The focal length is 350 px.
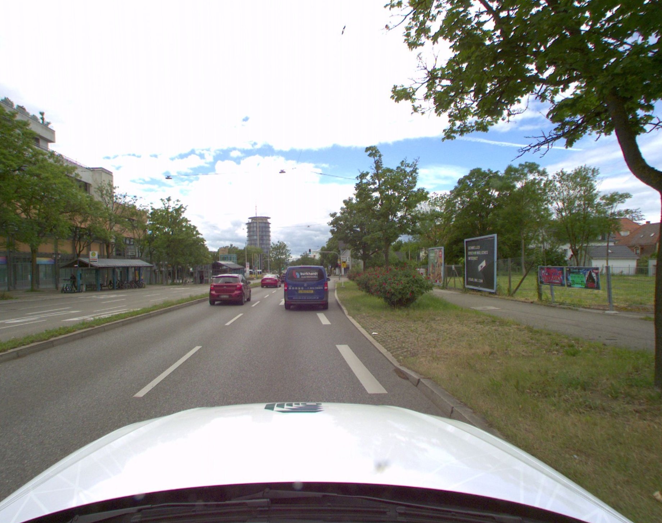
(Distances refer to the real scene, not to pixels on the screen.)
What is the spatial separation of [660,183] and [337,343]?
215 inches

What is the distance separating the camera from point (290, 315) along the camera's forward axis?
12586 mm

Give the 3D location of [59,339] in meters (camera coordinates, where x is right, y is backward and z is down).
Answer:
(-5.83, -6.77, 1.64)

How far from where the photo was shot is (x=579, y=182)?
4725cm

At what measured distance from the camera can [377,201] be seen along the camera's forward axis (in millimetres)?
15762

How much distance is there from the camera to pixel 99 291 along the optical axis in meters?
34.5

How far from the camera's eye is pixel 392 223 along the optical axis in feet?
49.6

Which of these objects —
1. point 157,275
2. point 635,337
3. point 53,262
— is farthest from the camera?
point 157,275

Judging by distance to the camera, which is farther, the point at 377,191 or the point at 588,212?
the point at 588,212

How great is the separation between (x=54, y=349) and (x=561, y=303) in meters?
15.7

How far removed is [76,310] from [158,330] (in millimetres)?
10257

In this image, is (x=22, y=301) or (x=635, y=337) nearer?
(x=635, y=337)

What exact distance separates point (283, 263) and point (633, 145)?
6037 cm

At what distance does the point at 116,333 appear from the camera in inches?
331

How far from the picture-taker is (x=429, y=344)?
23.6 feet

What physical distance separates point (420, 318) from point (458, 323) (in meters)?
1.27

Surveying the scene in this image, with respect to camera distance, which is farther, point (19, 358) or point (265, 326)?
point (265, 326)

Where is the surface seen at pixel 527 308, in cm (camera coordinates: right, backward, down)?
(658, -1282, 161)

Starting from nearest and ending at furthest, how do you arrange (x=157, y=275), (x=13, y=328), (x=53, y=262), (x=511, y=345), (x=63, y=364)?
(x=63, y=364) → (x=511, y=345) → (x=13, y=328) → (x=53, y=262) → (x=157, y=275)

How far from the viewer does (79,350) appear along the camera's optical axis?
21.2 feet

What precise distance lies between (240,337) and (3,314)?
15.1 metres

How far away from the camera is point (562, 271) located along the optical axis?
1322cm

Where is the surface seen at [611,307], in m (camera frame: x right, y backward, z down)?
(9.46, -13.23, 1.58)
